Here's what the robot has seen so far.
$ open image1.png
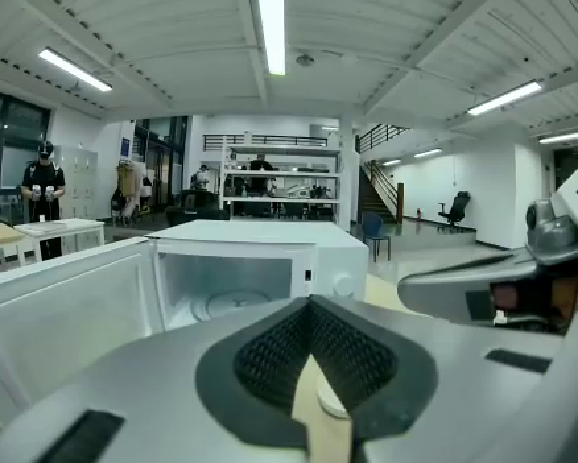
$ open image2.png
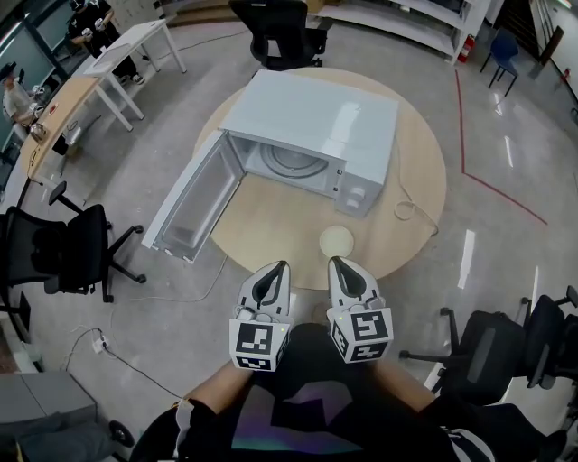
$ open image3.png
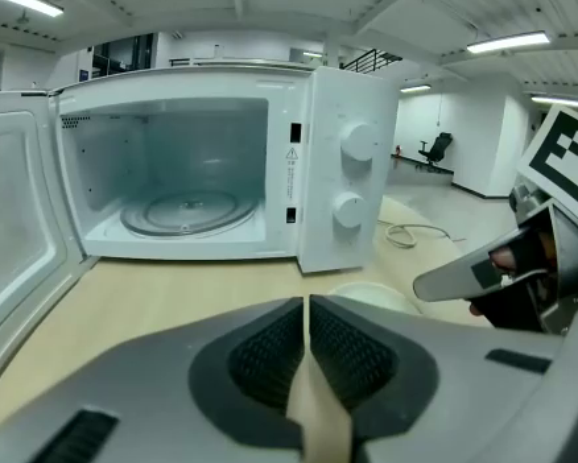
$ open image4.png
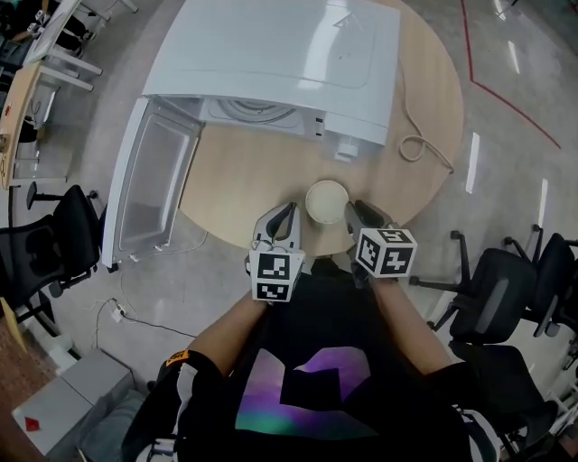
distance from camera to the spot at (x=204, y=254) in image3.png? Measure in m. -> Roughly 0.27 metres.
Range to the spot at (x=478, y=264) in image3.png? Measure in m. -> It's 0.11 metres away.
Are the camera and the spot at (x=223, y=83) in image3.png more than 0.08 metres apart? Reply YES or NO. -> YES.
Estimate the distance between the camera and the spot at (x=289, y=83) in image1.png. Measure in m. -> It's roughly 2.67 metres from the lens.
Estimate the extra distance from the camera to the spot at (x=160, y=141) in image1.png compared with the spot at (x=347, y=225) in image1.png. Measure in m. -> It's 0.83 metres farther away.
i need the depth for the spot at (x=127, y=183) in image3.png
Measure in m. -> The spot at (x=127, y=183) in image3.png sits about 0.35 metres away.
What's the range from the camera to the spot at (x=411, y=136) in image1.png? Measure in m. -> Approximately 4.41 metres.
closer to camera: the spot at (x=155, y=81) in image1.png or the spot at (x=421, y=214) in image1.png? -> The spot at (x=155, y=81) in image1.png, I think.
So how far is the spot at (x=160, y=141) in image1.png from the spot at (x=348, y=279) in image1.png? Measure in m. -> My estimate is 5.80 metres.
